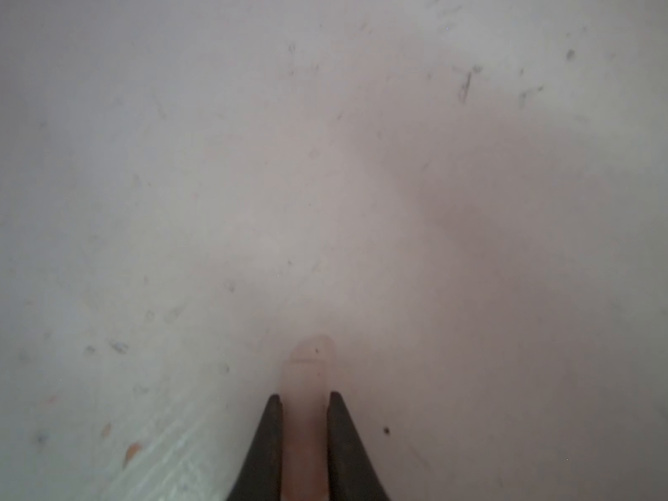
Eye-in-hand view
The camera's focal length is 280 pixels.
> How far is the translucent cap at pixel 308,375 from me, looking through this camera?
3.9in.
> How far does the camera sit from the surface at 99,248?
4.2in.
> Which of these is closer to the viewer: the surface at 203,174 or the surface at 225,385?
The surface at 225,385.
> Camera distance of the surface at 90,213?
4.3in.
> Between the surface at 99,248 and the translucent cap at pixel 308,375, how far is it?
3.9in.
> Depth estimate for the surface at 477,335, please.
4.3in.
